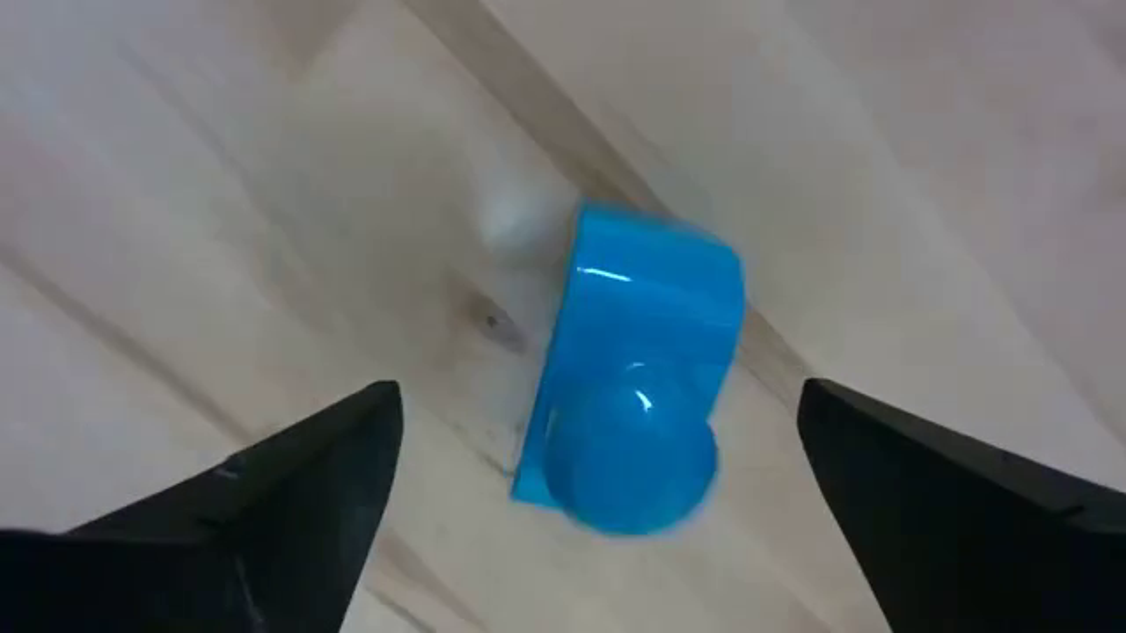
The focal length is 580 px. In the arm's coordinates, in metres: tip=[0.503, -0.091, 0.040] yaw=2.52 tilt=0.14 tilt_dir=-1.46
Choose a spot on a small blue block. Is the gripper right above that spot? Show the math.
Small blue block: at (634, 396)
Going straight down, the gripper lands at: (615, 409)
Error right in the picture: about 0.002 m
Error up in the picture: about 0.010 m
Picture right, in the arm's axes = (cos(yaw), sin(yaw)) = (cos(2.52), sin(2.52)) = (-0.813, 0.582)
Picture up, in the arm's axes = (-sin(yaw), cos(yaw)) = (-0.582, -0.813)
Move = error right * picture right + error up * picture up = 0.002 * (-0.813, 0.582) + 0.010 * (-0.582, -0.813) = (-0.007, -0.007) m
New position = tip + move = (0.503, -0.091) + (-0.007, -0.007) = (0.496, -0.098) m
Length of the move = sqrt((-0.007)^2 + (-0.007)^2) = 0.010 m
Lined up (within 0.02 m)? 0.010 < 0.02, so yes
